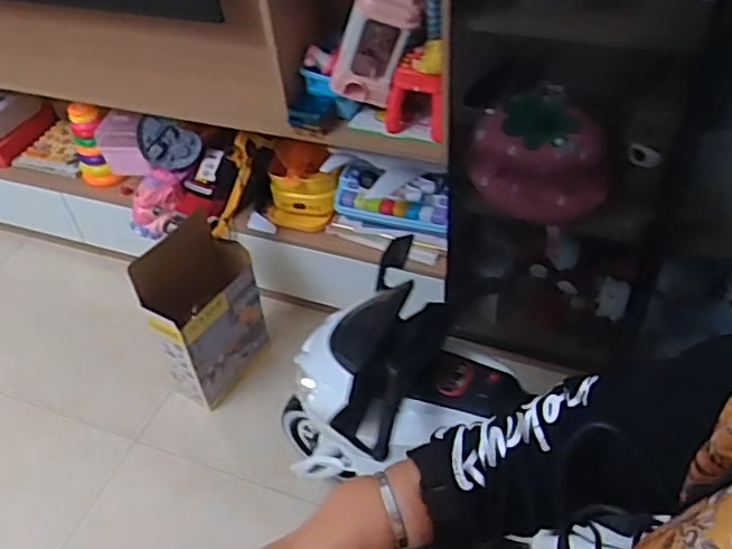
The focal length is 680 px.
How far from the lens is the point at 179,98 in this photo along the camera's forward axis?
5.421ft

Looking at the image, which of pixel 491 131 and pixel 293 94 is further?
pixel 293 94

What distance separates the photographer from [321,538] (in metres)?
0.432

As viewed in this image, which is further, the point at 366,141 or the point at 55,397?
the point at 55,397

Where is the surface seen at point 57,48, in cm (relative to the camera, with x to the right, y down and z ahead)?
(-84.8, -62.0, 187.3)

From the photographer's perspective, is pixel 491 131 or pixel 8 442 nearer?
pixel 491 131

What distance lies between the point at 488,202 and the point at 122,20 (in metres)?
1.095

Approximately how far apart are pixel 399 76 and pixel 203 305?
0.686m

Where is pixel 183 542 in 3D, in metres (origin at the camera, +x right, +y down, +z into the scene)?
(-0.430, 0.630, 1.600)

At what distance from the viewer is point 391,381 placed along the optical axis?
3.616 feet

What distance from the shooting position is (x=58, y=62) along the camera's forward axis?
6.043 feet

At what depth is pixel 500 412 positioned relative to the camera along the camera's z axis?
112.5 cm

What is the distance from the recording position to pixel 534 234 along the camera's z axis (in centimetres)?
168.3

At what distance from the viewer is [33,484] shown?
1.679m

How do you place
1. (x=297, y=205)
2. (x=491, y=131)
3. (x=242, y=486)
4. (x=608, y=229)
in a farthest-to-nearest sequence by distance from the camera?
(x=297, y=205) > (x=242, y=486) > (x=608, y=229) > (x=491, y=131)

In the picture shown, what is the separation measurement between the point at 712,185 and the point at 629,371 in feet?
1.607

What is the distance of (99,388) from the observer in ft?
5.925

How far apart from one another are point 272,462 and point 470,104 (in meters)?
0.977

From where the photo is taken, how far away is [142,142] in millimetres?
1814

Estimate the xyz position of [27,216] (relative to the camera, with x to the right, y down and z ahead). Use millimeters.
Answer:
(-1096, -187, 2205)

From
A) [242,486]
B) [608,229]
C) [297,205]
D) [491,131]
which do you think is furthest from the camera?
[297,205]

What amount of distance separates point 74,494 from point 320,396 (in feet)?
2.731

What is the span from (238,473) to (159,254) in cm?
55.6
